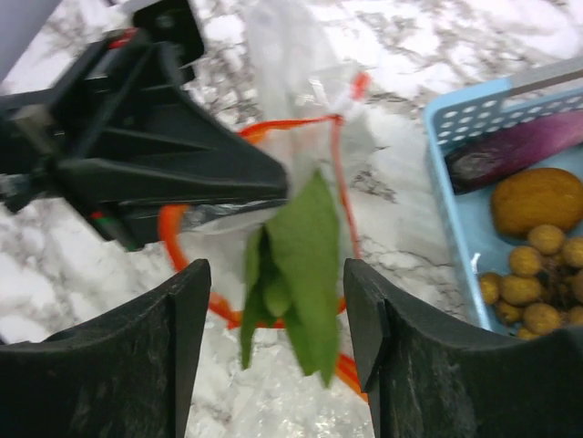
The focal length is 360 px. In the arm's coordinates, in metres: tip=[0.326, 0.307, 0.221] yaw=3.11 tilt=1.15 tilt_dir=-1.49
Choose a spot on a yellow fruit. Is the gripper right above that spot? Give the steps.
Yellow fruit: pixel (545, 237)
Where the gripper would land: (335, 292)
Gap right in the picture ≈ 0.158 m
Gap up in the picture ≈ 0.029 m
Picture right, in the arm's axes = (cos(yaw), sin(yaw)) = (cos(3.11), sin(3.11)) = (-1.000, 0.032)
Picture up, in the arm's axes = (-sin(yaw), cos(yaw)) = (-0.032, -1.000)
Move = gap right · picture right + gap up · picture up = 0.158 · (-1.000, 0.032) + 0.029 · (-0.032, -1.000) = (-0.159, -0.024) m
Goal = tip + move = (0.326, 0.307) + (-0.159, -0.024) = (0.167, 0.283) m
Length of the move = √((-0.159)² + (-0.024)²) = 0.161 m
Lined up (within 0.02 m)? 0.161 ≥ 0.02, so no
